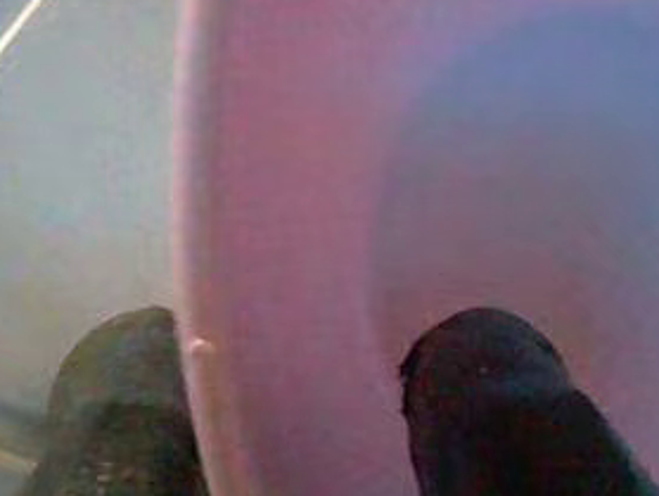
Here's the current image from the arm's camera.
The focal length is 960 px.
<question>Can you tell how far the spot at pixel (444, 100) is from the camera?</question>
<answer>119 millimeters</answer>
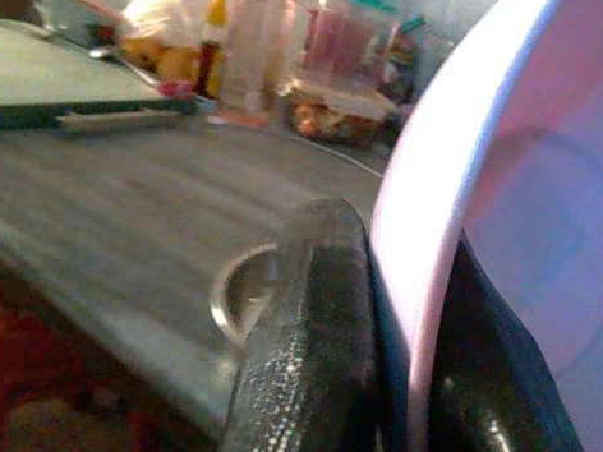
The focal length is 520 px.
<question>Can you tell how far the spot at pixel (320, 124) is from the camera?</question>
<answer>668 millimeters</answer>
